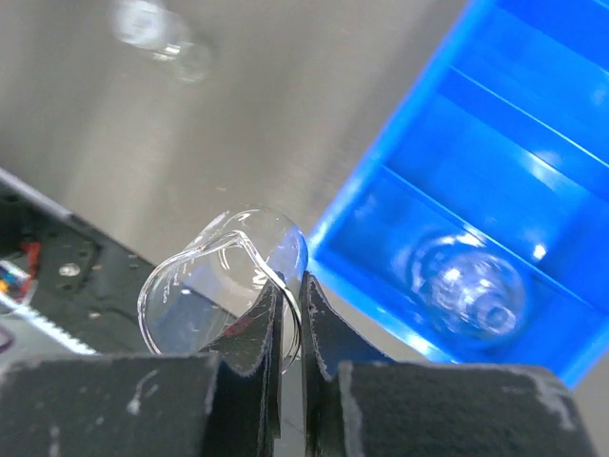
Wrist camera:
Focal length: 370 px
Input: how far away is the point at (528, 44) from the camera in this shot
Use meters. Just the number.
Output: 0.302
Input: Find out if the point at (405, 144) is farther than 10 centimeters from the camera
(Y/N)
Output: Y.
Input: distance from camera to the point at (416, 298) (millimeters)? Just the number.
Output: 329
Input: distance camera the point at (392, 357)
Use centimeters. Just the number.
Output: 34.7
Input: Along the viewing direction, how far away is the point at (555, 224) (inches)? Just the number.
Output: 12.3
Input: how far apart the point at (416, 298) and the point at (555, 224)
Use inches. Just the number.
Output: 5.2
